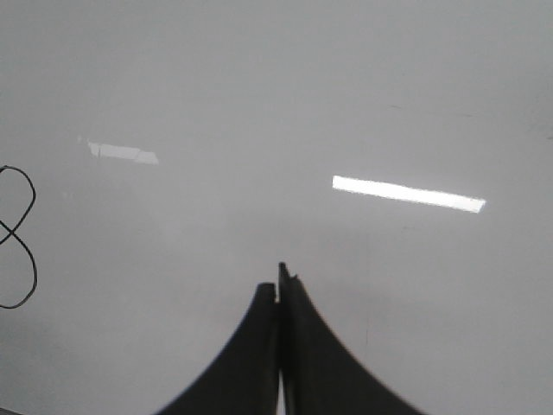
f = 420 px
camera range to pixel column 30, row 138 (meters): 0.434
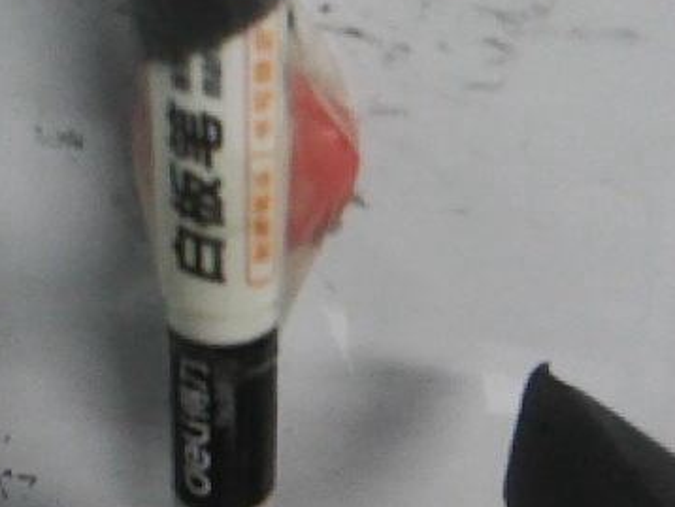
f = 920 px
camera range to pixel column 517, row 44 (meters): 0.121
